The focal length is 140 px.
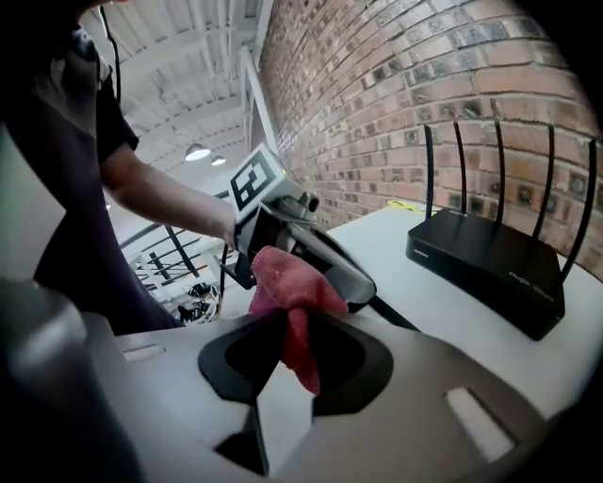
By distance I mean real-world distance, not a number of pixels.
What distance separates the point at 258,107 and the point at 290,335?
1.70 m

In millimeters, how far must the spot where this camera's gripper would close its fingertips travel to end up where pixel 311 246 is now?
49

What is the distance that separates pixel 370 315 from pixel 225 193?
163.7cm

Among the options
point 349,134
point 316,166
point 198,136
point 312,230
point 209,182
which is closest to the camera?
point 312,230

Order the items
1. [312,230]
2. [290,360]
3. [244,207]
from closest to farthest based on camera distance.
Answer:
[290,360], [244,207], [312,230]

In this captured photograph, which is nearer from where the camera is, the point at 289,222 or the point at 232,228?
the point at 289,222

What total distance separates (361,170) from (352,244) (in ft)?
1.55

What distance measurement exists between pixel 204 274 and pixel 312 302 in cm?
196.0

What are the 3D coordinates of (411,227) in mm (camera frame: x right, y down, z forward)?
(261, -21, 282)

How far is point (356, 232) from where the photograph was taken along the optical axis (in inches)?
13.18

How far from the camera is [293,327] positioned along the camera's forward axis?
0.305ft

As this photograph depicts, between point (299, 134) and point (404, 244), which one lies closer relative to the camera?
point (404, 244)

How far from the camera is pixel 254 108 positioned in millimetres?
1966

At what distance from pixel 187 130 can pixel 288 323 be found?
161.44 inches

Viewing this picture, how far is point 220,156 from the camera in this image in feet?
12.48

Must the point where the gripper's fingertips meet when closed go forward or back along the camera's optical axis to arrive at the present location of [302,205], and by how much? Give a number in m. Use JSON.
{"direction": "forward", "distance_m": 0.053}

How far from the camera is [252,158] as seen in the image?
0.436 feet

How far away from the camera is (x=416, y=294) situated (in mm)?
147

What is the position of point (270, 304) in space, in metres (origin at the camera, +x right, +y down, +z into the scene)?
(-0.022, 0.052, 0.102)

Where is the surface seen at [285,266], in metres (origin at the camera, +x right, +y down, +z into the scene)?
(-0.011, 0.022, 0.104)

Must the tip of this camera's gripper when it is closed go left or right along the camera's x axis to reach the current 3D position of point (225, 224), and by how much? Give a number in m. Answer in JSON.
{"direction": "left", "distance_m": 0.085}

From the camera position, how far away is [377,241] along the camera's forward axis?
276 mm

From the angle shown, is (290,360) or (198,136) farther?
(198,136)

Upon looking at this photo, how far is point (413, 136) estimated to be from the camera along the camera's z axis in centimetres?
31.0

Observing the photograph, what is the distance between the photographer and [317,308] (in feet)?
0.33

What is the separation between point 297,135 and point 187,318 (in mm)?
1817

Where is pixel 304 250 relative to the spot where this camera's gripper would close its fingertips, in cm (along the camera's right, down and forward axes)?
(1.1, -4.1, 1.3)
